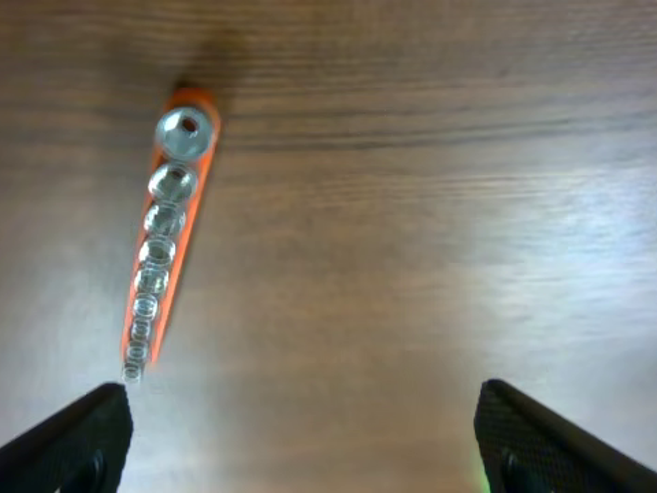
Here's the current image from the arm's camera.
1. What's the spatial distance between point (207, 151) and point (560, 129)?
a: 4.1 centimeters
b: 2.4 centimeters
c: 7.1 centimeters
d: 12.1 centimeters
d
2. Does point (147, 100) appear deeper in the image than point (560, 129)?
a: No
b: Yes
a
3. Please report the distance between the lens and point (616, 60).
a: 1.6 centimeters
b: 7.0 centimeters
c: 3.4 centimeters
d: 14.7 centimeters
d
4. point (207, 151) further than 30 centimeters from cam
a: Yes
b: No
b
5. Check whether the distance from the camera to point (292, 123) exceeds 35 centimeters.
a: Yes
b: No
b
6. What is the depth value of point (564, 158)?
a: 16.5 centimeters
b: 9.8 centimeters
c: 5.8 centimeters
a
7. Range to point (497, 162)?
a: 8.2 centimeters
b: 4.1 centimeters
c: 16.2 centimeters
d: 32.3 centimeters
c
